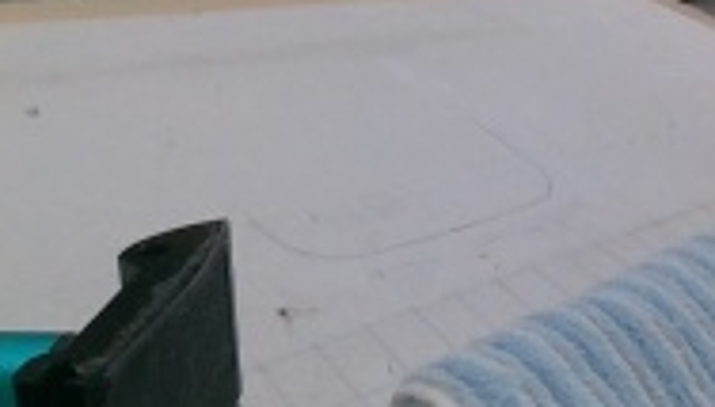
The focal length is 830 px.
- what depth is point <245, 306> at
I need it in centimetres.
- 26.5 cm
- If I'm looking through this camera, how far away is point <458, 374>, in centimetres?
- 20.5 cm
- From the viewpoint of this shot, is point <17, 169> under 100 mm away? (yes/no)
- No
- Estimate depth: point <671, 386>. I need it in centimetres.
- 24.2 cm
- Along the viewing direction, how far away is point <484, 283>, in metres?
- 0.294 m
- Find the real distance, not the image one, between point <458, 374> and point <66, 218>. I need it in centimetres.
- 15.6 cm
